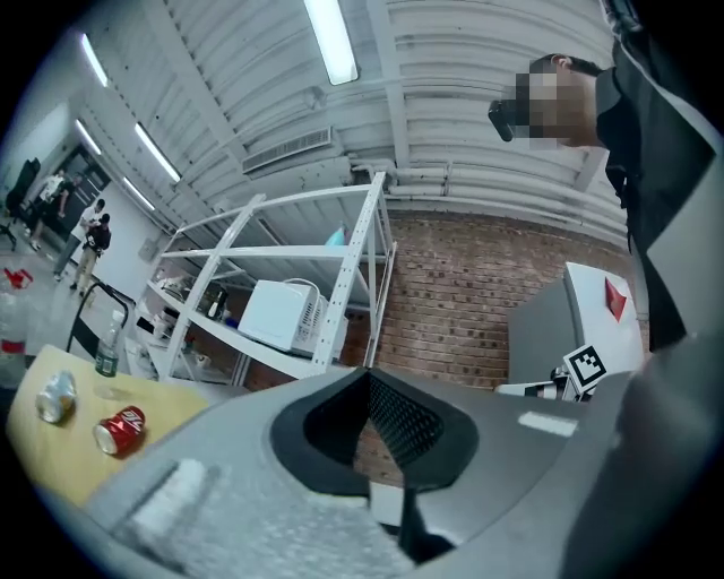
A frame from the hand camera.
Question: How far does the surface at (275, 187) lie from the point of view of this shot? A rough figure will do.
Answer: About 1701 mm

Question: How far from the camera would you say the surface at (224, 283) is? A rough figure will do.
Answer: About 1667 mm

Question: How far from the camera would you say the surface at (442, 362) is? A rough figure will do.
Answer: About 933 mm

Question: When you look at this photo, can you tell me which of the two, the surface at (294, 162) or the surface at (206, 299), is positioned farther away from the camera that took it?
Answer: The surface at (294, 162)

Question: Of the surface at (345, 248) and the surface at (401, 347), which lies nearer to the camera?
Answer: The surface at (345, 248)

